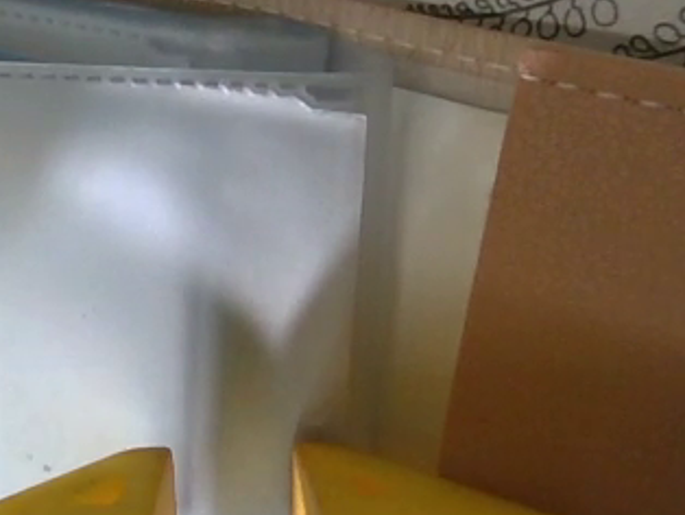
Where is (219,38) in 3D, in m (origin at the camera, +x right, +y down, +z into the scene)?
(-0.012, -0.021, 0.081)

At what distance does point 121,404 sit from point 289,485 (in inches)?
0.86

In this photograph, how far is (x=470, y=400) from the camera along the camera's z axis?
85 mm

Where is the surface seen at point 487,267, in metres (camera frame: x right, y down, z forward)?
(0.013, 0.001, 0.079)

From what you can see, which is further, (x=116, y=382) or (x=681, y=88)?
(x=116, y=382)

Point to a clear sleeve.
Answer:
(90, 230)

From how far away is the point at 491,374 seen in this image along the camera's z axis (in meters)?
0.083

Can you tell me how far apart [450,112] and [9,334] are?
0.061m

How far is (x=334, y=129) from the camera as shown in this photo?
78 mm

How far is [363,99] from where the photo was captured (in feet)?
0.256

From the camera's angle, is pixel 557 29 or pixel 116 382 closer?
pixel 557 29

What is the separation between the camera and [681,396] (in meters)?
0.077

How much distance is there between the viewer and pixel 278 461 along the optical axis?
0.317ft

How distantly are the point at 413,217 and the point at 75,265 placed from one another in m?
0.038

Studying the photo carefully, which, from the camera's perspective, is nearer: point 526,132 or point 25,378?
point 526,132

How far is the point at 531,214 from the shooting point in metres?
0.076

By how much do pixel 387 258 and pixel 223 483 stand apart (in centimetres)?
3.5

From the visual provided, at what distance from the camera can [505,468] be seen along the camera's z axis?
0.087m
